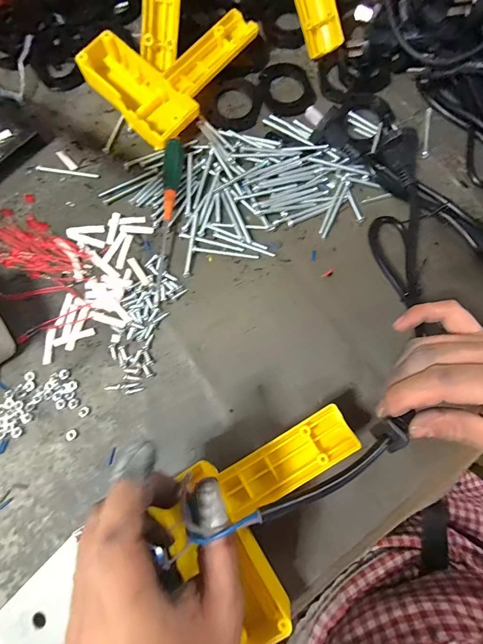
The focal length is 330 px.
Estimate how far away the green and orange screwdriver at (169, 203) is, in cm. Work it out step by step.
Opposite edges: (173, 139), (160, 278)
Real size parallel to the image plane ≈ 12.1 cm
Size in the image = √((173 − 160)² + (278 − 139)²) = 140 px
Distance = focal length × real size ÷ size in the image = 330 × 12.1 ÷ 140 = 28.5 cm
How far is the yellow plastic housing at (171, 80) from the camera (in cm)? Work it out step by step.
Opposite edges: (126, 124), (240, 12)
Real size parallel to the image plane ≈ 15.0 cm
Size in the image = √((240 − 126)² + (124 − 12)²) = 160 px
Distance = focal length × real size ÷ size in the image = 330 × 15.0 ÷ 160 = 30.9 cm
